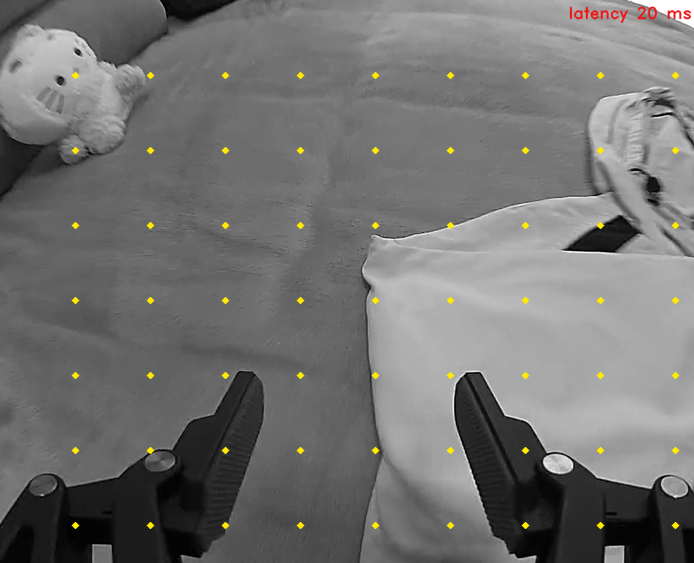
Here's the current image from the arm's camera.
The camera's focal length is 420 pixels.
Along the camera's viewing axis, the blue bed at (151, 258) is 31.7 cm out.
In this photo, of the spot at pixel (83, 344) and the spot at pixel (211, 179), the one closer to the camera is the spot at pixel (83, 344).
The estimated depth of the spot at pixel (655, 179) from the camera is 28.4 cm.
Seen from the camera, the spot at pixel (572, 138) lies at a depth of 36.0 cm.
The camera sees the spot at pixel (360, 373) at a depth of 23.9 cm.
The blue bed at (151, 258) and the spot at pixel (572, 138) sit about 41.4 cm from each other.
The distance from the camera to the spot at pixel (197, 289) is 29.3 cm.
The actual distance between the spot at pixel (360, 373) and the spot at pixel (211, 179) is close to 24.4 cm.
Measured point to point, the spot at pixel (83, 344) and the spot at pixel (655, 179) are 49.0 cm apart.
